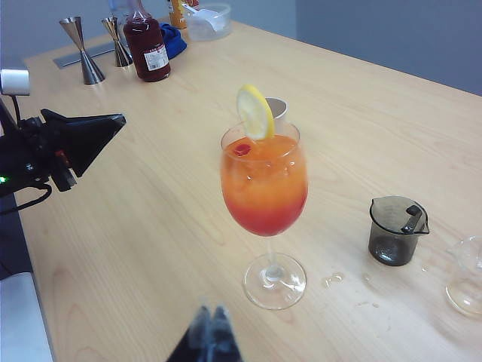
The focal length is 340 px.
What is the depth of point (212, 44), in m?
1.074
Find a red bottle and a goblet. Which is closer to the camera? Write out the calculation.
Red bottle: at (147, 45), depth ≈ 83.2 cm
Goblet: at (263, 189), depth ≈ 26.7 cm
Depths: 26.7 < 83.2
Closer to the camera: goblet
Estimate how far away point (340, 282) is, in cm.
39.3
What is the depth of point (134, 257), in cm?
45.6
